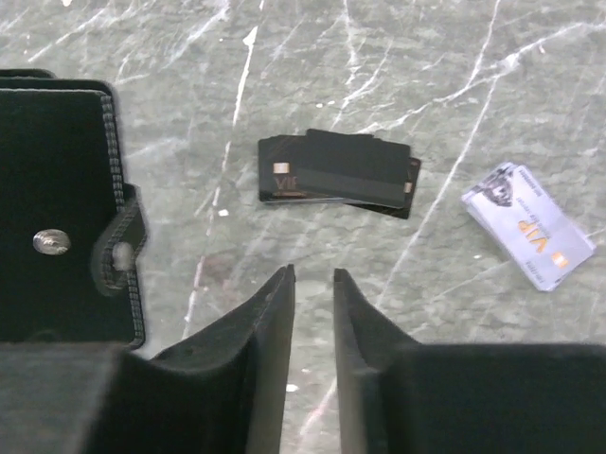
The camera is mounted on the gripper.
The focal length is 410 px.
### The gripper tips — how far from the card holder at (34,232)?
A) 1.0 inches
B) 1.9 inches
C) 6.9 inches
D) 3.6 inches
D

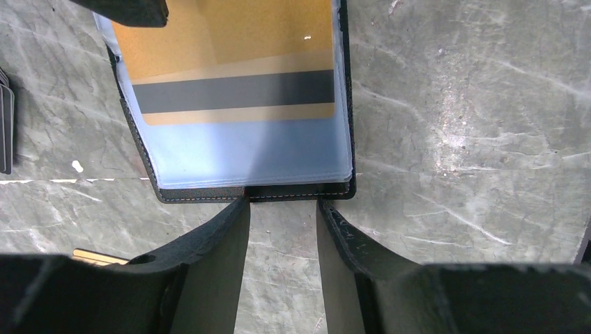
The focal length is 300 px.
### The gripper tips — how far from the orange-gold credit card at (235,65)?
A) 2.7 inches
B) 5.3 inches
A

